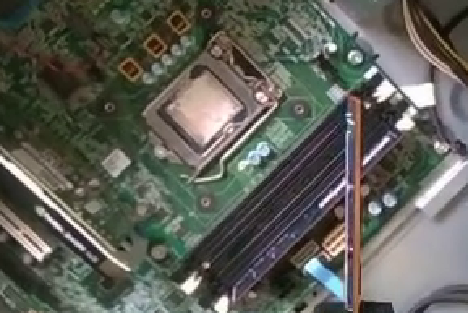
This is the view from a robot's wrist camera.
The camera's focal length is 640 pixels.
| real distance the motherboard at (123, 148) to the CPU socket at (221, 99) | 0.061 m |
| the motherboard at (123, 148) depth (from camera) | 0.359 m |
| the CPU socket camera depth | 0.356 m |
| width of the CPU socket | 0.067 m |
